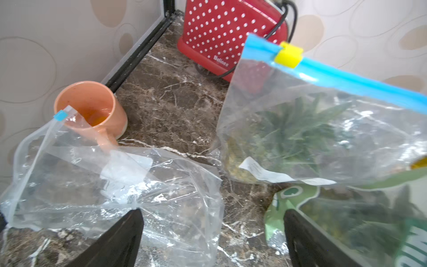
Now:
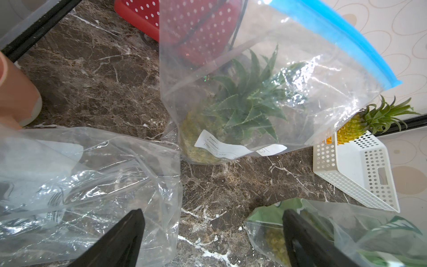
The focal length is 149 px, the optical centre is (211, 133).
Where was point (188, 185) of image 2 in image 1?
[228, 200]
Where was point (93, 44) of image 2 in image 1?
[160, 76]
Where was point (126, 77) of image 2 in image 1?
[182, 101]
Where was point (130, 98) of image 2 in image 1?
[184, 119]
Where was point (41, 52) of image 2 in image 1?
[128, 85]
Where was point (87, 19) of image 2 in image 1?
[158, 57]
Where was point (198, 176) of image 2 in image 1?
[237, 193]
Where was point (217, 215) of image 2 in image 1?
[254, 234]
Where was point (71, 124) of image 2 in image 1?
[143, 139]
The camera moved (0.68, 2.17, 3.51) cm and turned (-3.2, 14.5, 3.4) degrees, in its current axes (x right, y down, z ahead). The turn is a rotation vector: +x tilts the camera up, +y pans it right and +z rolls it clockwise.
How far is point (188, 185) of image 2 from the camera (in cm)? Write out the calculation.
Same point in image 1: (228, 200)
Lens distortion: small
With the camera's turn undone = (228, 200) rotated by (3.2, -14.5, -3.4) degrees = (194, 190)
Disparity in x = 194 − 188 = 6 px, too small to triangulate
Depth ≈ 31.8 cm
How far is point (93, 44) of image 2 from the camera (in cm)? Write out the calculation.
Same point in image 1: (160, 76)
Lens distortion: small, but non-square pixels can throw off triangulation
Depth ≈ 31.9 cm
